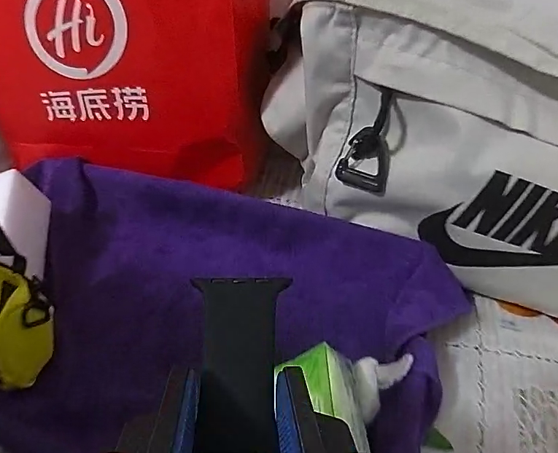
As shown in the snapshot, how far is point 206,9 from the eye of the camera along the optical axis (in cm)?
25.9

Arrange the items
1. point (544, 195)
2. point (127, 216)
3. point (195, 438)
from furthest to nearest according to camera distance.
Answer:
point (127, 216) > point (544, 195) > point (195, 438)

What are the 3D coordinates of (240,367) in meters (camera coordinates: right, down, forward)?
(-0.011, 0.041, 0.126)

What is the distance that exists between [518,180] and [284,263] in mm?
162

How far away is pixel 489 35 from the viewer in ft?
0.719

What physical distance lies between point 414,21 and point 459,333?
0.193 meters

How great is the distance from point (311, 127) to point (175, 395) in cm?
23.1

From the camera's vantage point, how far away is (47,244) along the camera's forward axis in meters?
0.305

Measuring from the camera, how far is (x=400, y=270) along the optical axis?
0.277 metres

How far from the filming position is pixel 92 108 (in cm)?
31.4

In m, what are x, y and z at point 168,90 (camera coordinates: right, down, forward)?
(-0.075, -0.096, 0.297)

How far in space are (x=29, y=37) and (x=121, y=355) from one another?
0.792 ft

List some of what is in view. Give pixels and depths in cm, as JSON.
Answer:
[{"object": "green box", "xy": [325, 375], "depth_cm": 19.3}, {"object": "grey Nike bag", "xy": [504, 149], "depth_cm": 23.4}, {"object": "black watch strap", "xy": [238, 346], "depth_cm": 13.0}, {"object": "purple towel", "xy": [190, 237], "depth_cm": 32.4}, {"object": "white block", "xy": [12, 215], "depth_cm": 25.7}]

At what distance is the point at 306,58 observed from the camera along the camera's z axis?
0.883 ft

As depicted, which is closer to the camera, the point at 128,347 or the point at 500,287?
the point at 128,347

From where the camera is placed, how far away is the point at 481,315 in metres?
0.283

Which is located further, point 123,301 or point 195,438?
point 123,301

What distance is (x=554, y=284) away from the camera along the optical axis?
0.258 meters
